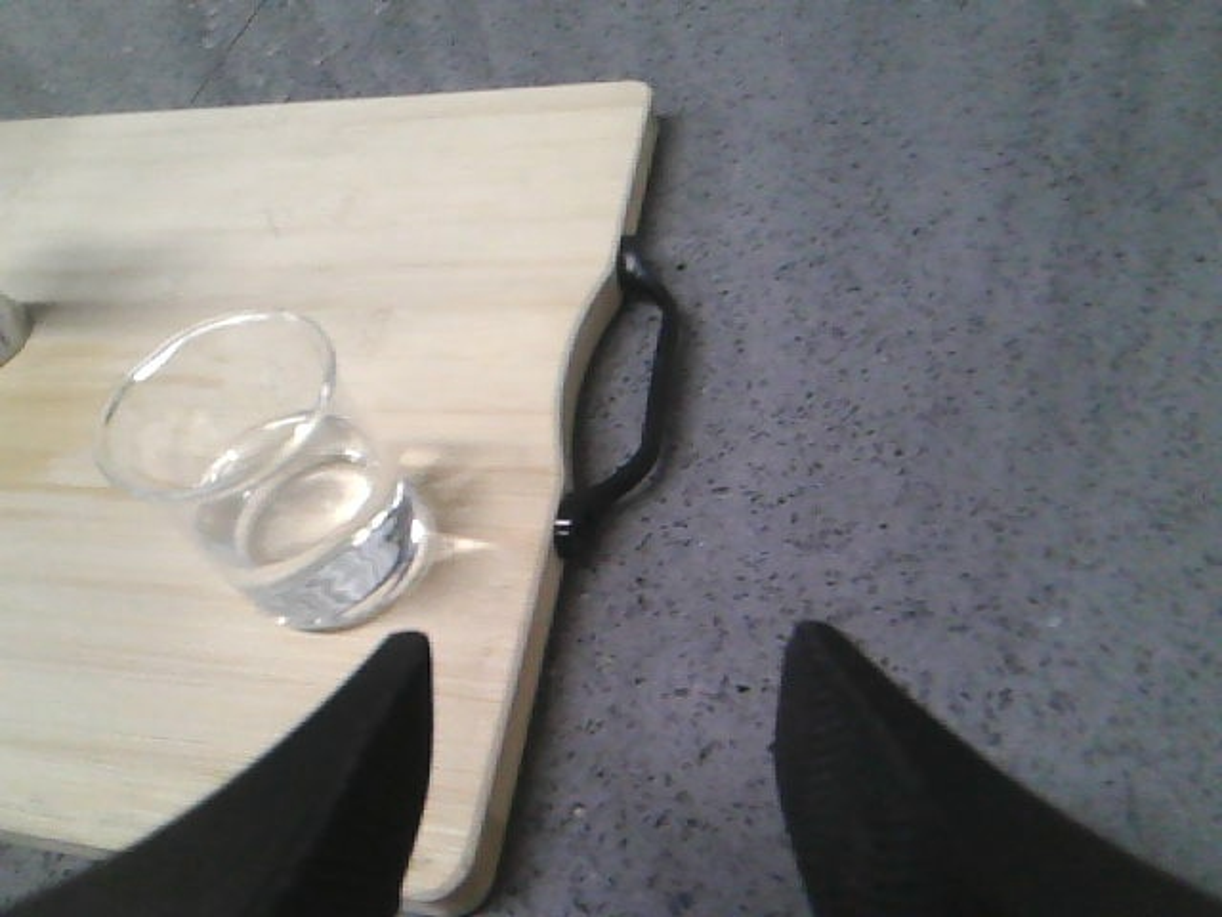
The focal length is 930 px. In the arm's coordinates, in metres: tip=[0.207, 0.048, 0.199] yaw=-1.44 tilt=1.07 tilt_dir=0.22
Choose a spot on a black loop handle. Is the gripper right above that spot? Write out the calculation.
Black loop handle: at (583, 507)
Going straight down, the gripper lands at: (698, 890)
Gap right in the picture ≈ -0.020 m
Gap up in the picture ≈ 0.085 m
Picture right, in the arm's axes = (cos(yaw), sin(yaw)) = (cos(-1.44), sin(-1.44)) = (0.130, -0.991)
Picture up, in the arm's axes = (-sin(yaw), cos(yaw)) = (0.991, 0.130)
Move = gap right · picture right + gap up · picture up = -0.020 · (0.130, -0.991) + 0.085 · (0.991, 0.130) = (0.082, 0.031) m
Goal = tip + move = (0.207, 0.048) + (0.082, 0.031) = (0.289, 0.079) m
Distance to move = √(0.082² + 0.031²) = 0.088 m
Lined up (within 0.02 m)? 0.088 ≥ 0.02, so no
